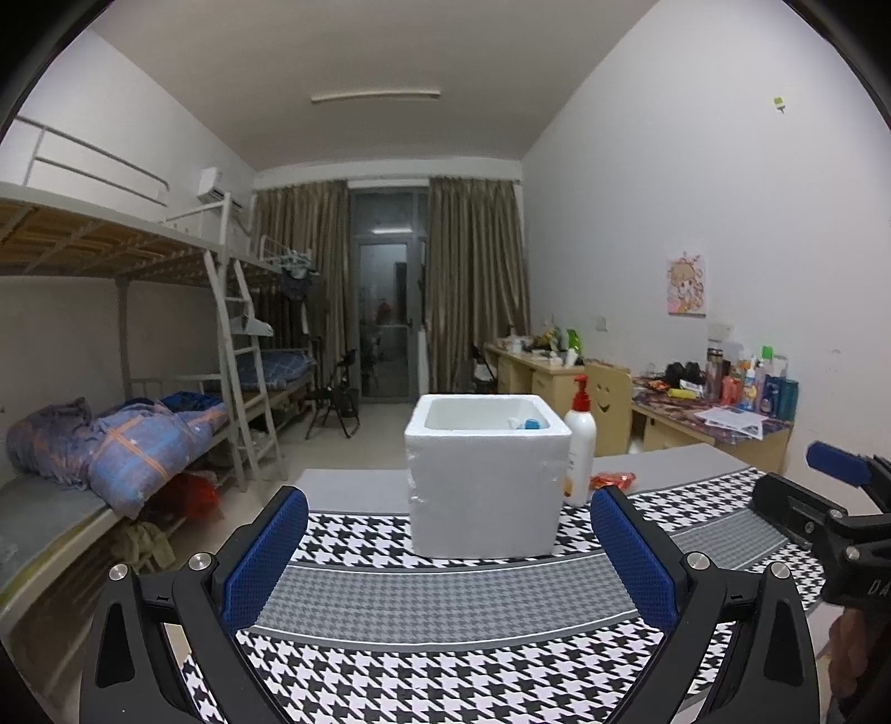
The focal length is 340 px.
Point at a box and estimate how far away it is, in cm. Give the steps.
Location: (484, 483)
Edges: (409, 476), (563, 476)
Size in the image = 563 - 409 = 154 px
Physical size ≈ 16.3 cm
Distance from the camera = focal length * physical size / size in the image = 340 * 16.3 / 154 = 36.0 cm
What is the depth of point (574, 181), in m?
2.436
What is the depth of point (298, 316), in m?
3.637
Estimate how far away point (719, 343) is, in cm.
121.1
